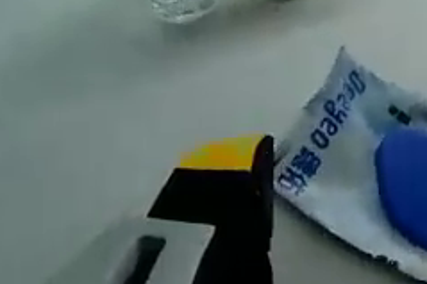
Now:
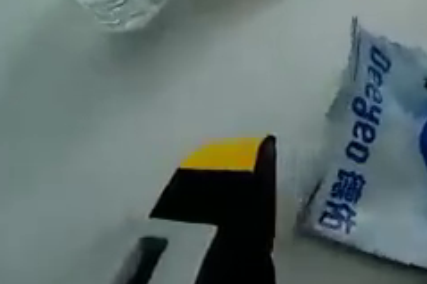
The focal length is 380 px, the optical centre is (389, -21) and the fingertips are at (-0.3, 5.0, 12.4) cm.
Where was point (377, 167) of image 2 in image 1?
[334, 157]
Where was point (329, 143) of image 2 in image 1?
[299, 127]
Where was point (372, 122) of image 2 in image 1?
[337, 121]
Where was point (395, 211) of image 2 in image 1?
[342, 197]
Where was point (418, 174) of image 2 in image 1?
[368, 175]
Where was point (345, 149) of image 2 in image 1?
[311, 134]
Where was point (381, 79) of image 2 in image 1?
[353, 95]
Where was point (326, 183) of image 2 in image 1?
[289, 154]
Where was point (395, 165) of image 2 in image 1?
[350, 162]
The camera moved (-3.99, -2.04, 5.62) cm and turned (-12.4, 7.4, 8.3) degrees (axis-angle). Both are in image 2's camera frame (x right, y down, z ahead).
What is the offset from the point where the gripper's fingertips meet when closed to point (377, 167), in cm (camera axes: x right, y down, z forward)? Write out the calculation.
Match in image 1: (334, 157)
Lens distortion: large, but it mostly cancels out here
With the camera's turn undone = (334, 157) rotated by (12.4, -7.4, -8.3) degrees = (308, 77)
Disparity in y = 77 - 167 = -90 px
Pixels from centre = 77 - (-21) = 98 px
Depth = (focal length * move down - pixels from centre * move ahead) / disparity = (380 * (-2.04) - 98 * 5.62) / (-90) = (-775.2 - 550.76) / (-90) = -1325.96 / (-90) = 14.7 cm
Right of the camera ≈ -0.5 cm
Down from the camera ≈ 7.9 cm
Offset = (right, down, depth) - fingertips = (-0.5, 7.9, 14.7) - (-0.3, 5.0, 12.4) = (-0.2, 2.9, 2.3) cm
Would the fingertips close on that exact spot? no
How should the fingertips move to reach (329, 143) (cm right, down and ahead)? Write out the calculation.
Match in image 1: (299, 127)
Lens distortion: large, but it mostly cancels out here
With the camera's turn undone = (299, 127) rotated by (12.4, -7.4, -8.3) degrees = (269, 56)
Disparity in y = 56 - 143 = -87 px
Pixels from centre = 56 - (-21) = 77 px
Depth = (focal length * move down - pixels from centre * move ahead) / disparity = (380 * (-2.04) - 77 * 5.62) / (-87) = (-775.2 - 432.74) / (-87) = -1207.94 / (-87) = 13.9 cm
Right of the camera ≈ -2.4 cm
Down from the camera ≈ 6.5 cm
Offset = (right, down, depth) - fingertips = (-2.4, 6.5, 13.9) - (-0.3, 5.0, 12.4) = (-2.1, 1.5, 1.5) cm
Would the fingertips close on that exact spot? maybe
